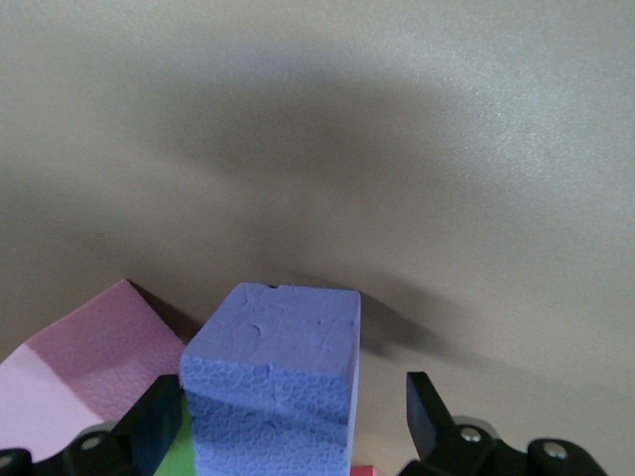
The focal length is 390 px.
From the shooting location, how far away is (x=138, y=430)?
11.5 cm

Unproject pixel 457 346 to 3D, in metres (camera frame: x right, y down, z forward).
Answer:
(0.063, 0.049, 0.174)

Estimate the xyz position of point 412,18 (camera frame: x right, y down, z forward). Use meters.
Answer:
(0.033, -0.079, 0.137)

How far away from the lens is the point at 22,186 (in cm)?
18.6

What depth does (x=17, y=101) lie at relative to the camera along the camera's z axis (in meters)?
0.173

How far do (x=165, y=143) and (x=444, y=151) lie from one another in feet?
0.387

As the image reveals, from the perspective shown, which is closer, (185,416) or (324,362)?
(324,362)

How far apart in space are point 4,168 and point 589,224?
0.263 meters

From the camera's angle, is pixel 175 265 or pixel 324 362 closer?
pixel 324 362

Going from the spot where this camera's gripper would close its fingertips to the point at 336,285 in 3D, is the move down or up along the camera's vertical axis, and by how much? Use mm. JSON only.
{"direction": "up", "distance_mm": 39}

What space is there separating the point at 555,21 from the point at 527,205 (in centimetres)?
6.4

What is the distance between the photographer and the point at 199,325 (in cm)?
19.6

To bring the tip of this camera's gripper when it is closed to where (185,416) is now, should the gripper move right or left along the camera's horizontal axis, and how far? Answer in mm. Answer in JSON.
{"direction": "left", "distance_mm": 48}

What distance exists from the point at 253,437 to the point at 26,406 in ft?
0.313

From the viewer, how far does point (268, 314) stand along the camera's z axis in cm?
15.4

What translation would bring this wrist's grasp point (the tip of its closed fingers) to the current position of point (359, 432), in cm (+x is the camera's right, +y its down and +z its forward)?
(3.2, 4.1, 3.5)

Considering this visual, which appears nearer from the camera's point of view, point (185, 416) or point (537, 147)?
point (537, 147)

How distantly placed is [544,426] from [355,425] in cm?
8.9

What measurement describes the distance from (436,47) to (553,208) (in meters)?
0.076

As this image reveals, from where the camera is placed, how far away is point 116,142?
0.560 feet

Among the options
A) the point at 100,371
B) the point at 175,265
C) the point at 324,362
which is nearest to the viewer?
the point at 324,362

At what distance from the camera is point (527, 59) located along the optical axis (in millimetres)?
135

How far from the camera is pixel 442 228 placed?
6.23 inches

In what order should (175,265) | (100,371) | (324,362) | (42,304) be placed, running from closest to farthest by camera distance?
(324,362), (100,371), (175,265), (42,304)

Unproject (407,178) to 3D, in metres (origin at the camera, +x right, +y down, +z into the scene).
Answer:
(0.035, -0.024, 0.155)

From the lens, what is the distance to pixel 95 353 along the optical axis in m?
0.164

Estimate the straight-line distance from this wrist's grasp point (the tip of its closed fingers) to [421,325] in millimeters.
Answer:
61
